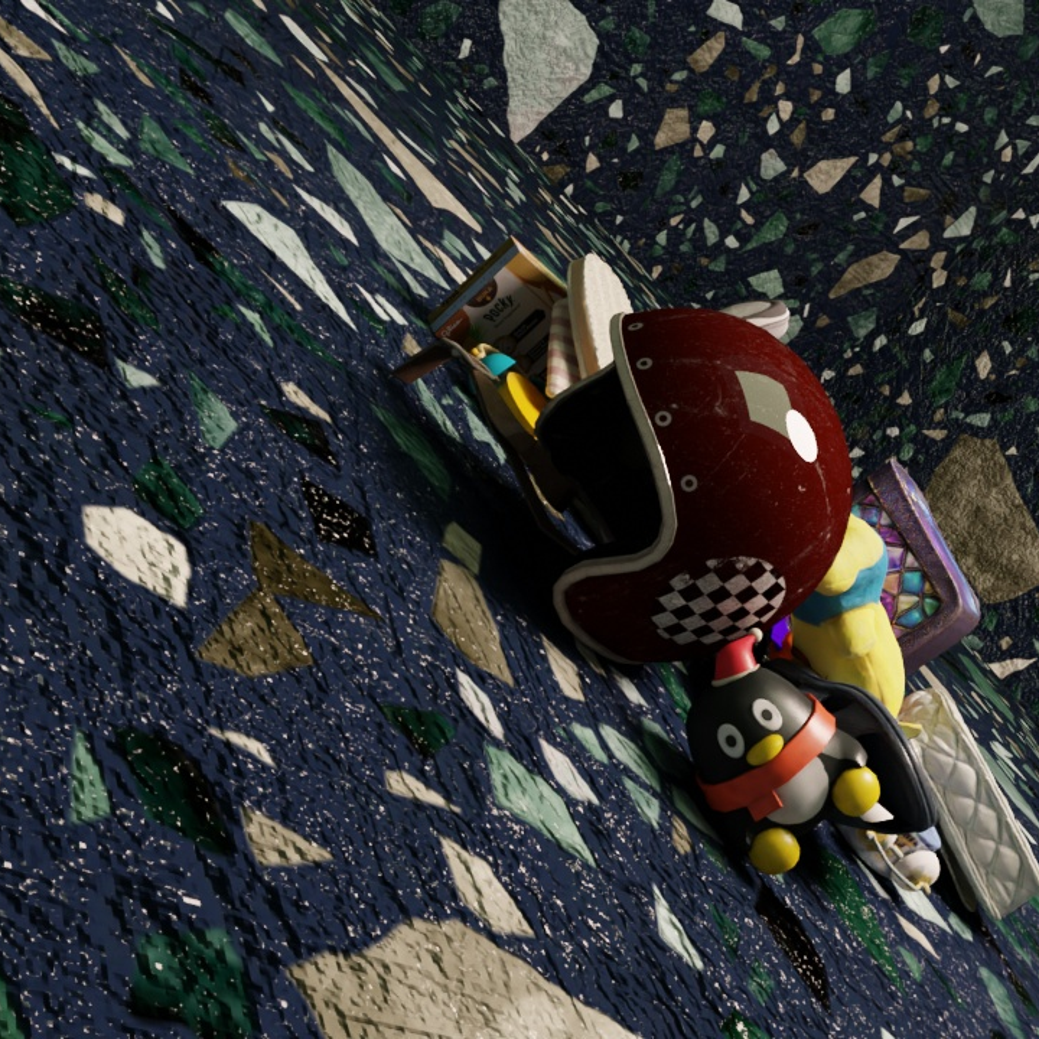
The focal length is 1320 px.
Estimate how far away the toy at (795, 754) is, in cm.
80.3
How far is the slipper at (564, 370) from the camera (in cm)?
109.5
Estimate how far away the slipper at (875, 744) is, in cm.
95.4
